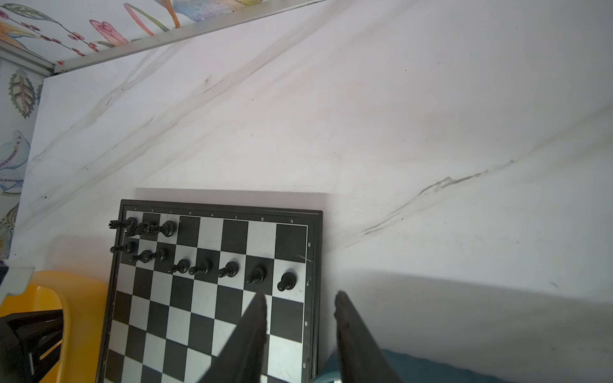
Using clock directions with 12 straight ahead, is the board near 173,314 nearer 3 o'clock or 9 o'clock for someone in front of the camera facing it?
3 o'clock

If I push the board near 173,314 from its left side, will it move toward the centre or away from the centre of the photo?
Toward the centre

